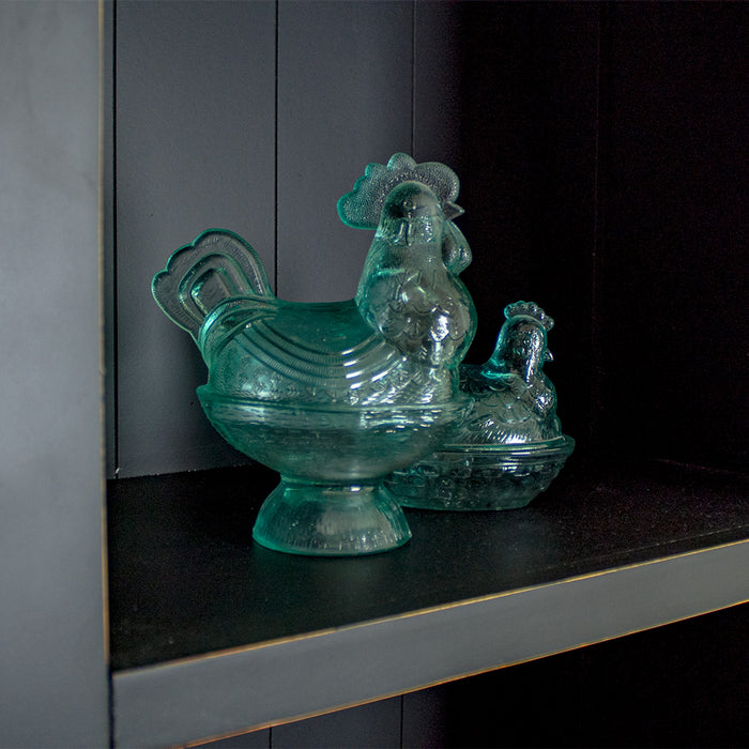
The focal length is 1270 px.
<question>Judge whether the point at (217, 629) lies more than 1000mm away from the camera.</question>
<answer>No.</answer>
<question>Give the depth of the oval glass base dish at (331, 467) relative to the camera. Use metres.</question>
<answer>Around 0.669m.</answer>
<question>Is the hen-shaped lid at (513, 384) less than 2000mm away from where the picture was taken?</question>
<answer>Yes.</answer>
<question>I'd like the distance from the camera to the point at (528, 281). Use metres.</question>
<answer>Around 1.049m.</answer>
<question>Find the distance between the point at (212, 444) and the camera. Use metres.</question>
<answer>Around 0.919m.</answer>
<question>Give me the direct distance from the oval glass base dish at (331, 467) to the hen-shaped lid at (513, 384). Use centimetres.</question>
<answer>Around 16.1cm.</answer>
